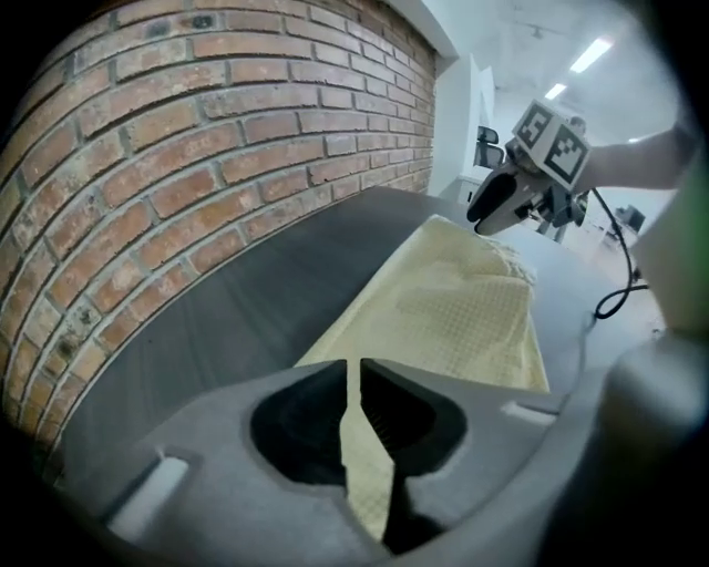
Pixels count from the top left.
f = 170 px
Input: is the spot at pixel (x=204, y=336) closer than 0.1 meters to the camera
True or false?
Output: False
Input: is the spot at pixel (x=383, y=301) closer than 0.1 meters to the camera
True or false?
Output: False
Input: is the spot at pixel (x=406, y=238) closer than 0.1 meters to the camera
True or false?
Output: False
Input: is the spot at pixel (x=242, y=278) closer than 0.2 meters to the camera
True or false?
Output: False
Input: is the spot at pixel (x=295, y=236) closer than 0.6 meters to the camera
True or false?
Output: True
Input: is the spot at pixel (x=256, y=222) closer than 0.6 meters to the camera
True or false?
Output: True
